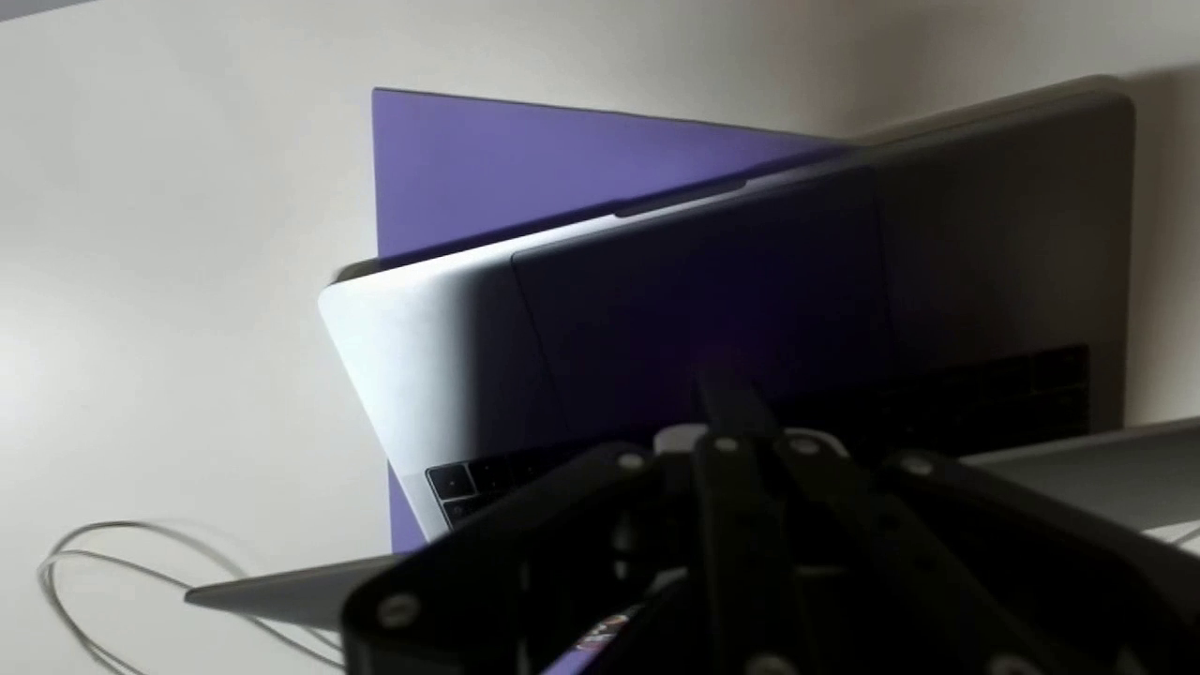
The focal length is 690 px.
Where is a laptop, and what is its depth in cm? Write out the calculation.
Position in the image: (893, 277)
Opposite edges: (378, 434), (1128, 252)
Size in the image = √((1128 - 378)² + (434 - 252)²) = 772 px
Real size ≈ 30.5 cm
Depth = focal length × real size / size in the image = 690 × 30.5 / 772 = 27.3 cm
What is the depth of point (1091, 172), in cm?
23.9
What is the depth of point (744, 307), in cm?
26.8
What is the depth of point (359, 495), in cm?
32.9
